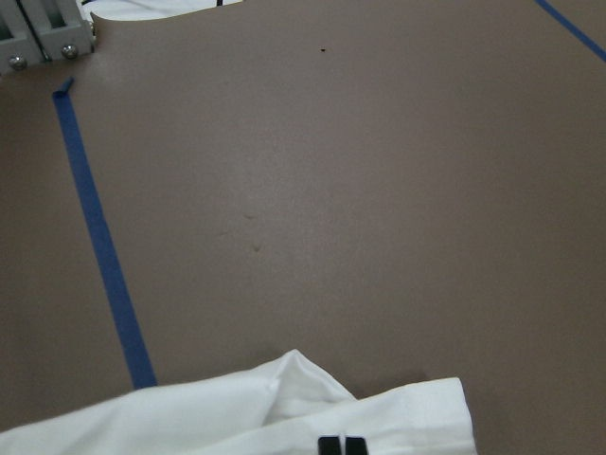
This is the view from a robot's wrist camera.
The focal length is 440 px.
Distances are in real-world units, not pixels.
Question: Distance between the point at (454, 265) and the point at (187, 312) please
Round it.
Answer: 15 centimeters

Question: Work out how far the point at (80, 89) is from the camera's viewpoint. Round it.
Answer: 29 centimeters

Question: How far away from the viewer does the point at (590, 197) sit? Round it.
Answer: 28 centimeters

Question: Camera distance of the point at (151, 139)? Round it.
Answer: 28 centimeters

Question: Need depth of the point at (222, 45) from the camera. Round it.
Answer: 33 centimeters

